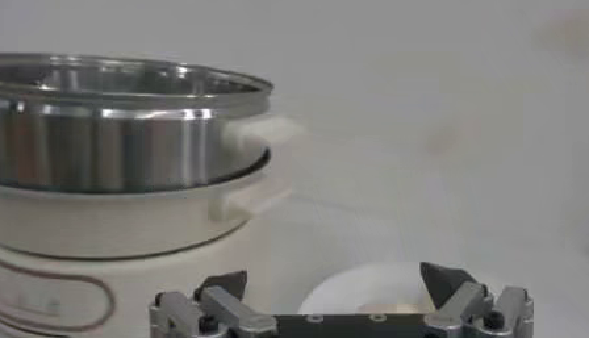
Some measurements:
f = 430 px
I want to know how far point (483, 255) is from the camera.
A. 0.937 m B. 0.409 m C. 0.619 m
C. 0.619 m
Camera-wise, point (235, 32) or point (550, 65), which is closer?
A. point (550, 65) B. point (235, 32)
A. point (550, 65)
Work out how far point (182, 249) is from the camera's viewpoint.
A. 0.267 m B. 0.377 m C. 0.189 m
B. 0.377 m
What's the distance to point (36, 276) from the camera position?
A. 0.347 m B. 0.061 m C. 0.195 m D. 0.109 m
A. 0.347 m
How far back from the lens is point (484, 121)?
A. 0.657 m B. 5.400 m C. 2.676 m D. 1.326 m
A. 0.657 m
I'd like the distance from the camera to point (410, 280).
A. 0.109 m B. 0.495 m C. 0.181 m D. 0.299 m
B. 0.495 m
